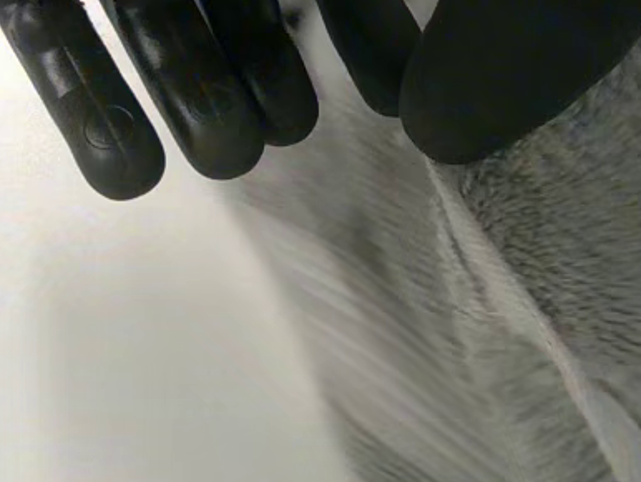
### what's the real distance point (241, 418) to point (27, 461)
I need it in inches.
about 3.1 in

### what's the real distance point (47, 306) to point (125, 424)
I need it in inches.
about 2.1 in

### what's the real distance point (88, 346) to point (269, 351)
I need it in inches.
about 2.7 in

### what is distance of point (241, 418) to the camera
I need it in inches.
about 8.7 in

### How far back from the lens is point (47, 306) (inches)?
about 9.6 in

